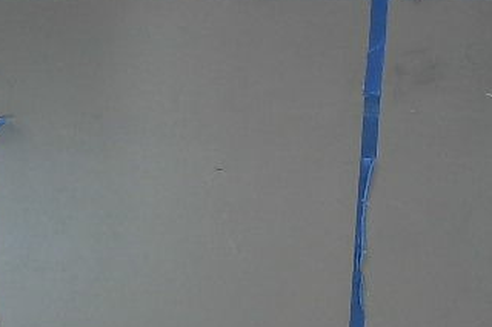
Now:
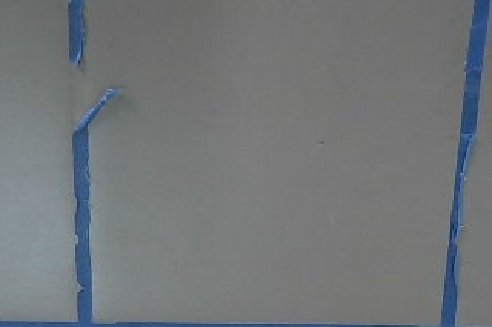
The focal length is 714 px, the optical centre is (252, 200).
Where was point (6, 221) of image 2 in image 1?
out of view
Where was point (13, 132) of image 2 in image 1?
out of view
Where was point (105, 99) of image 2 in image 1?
out of view
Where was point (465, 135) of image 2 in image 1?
[365, 160]
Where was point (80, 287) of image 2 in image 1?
out of view
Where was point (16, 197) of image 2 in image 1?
out of view
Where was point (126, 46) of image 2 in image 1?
[13, 74]
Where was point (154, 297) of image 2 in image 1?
[56, 325]
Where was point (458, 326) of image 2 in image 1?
out of view
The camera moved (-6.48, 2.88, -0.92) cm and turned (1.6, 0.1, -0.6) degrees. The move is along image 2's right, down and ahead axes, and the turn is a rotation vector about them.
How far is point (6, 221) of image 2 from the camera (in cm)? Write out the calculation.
Match in image 1: out of view, so can't triangulate
Depth ≈ 45.4 cm
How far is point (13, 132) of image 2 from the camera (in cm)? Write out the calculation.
Match in image 1: out of view, so can't triangulate
Depth ≈ 44.0 cm
